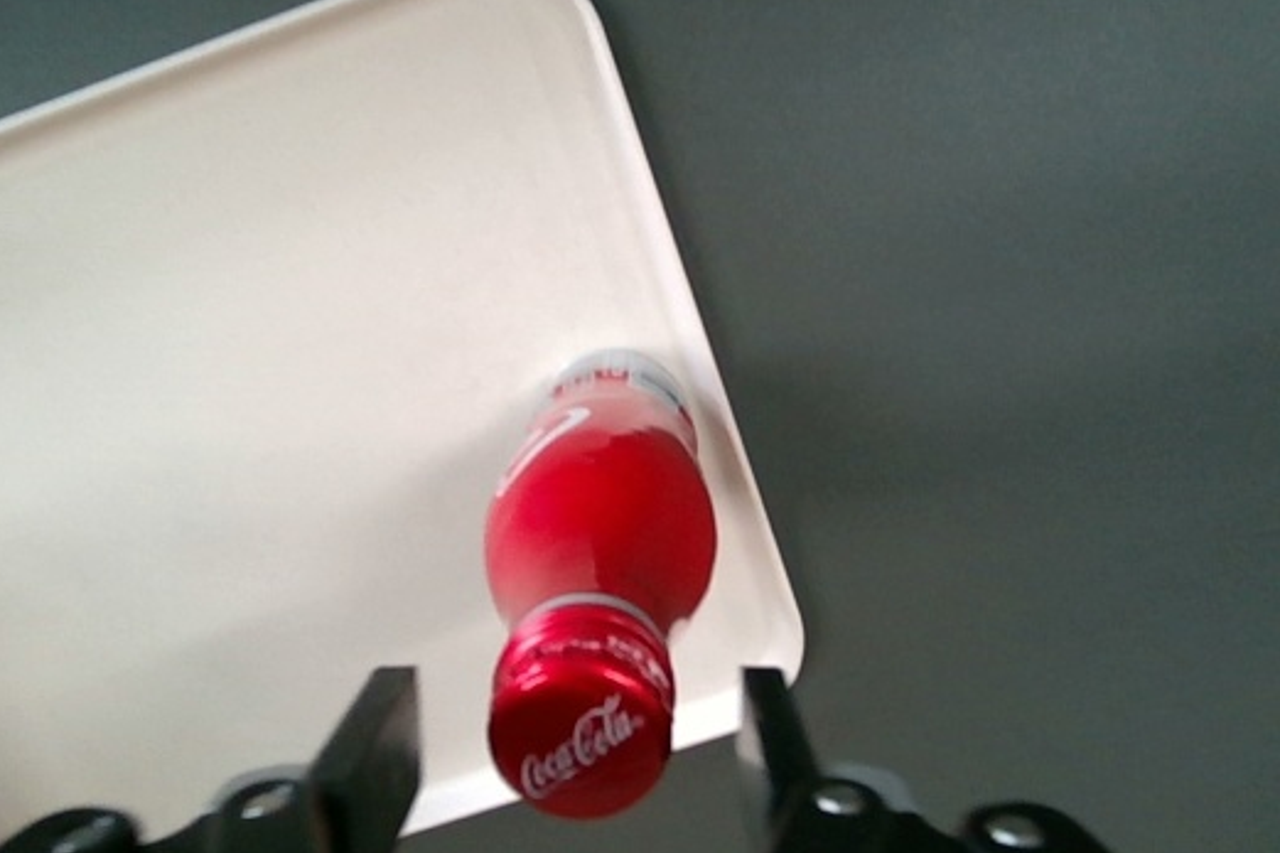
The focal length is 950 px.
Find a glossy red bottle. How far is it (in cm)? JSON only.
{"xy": [600, 544], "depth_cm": 17.9}
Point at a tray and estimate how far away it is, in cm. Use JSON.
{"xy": [197, 342], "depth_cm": 30.4}
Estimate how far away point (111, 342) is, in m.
0.303
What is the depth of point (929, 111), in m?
0.298
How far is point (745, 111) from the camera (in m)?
0.297
